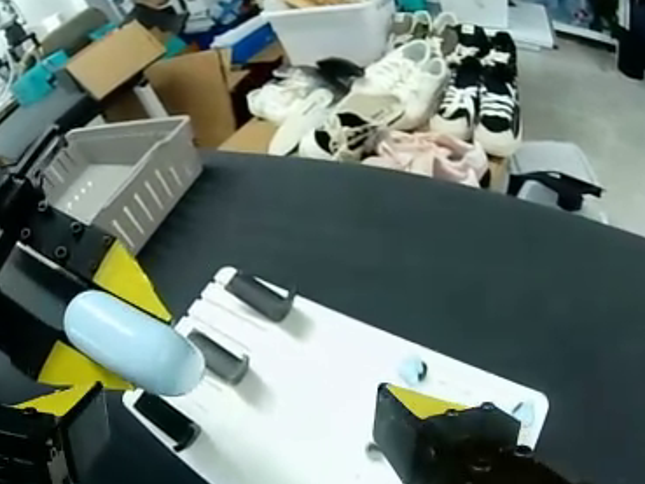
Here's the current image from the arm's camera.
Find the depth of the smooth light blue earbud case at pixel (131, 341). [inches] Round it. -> 4
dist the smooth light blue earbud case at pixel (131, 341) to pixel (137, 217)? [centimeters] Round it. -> 32
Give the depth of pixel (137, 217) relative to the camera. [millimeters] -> 381
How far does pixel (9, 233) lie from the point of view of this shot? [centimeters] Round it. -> 12
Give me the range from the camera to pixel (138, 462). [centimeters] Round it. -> 23
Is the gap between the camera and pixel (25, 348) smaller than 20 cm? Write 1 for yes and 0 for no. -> 1
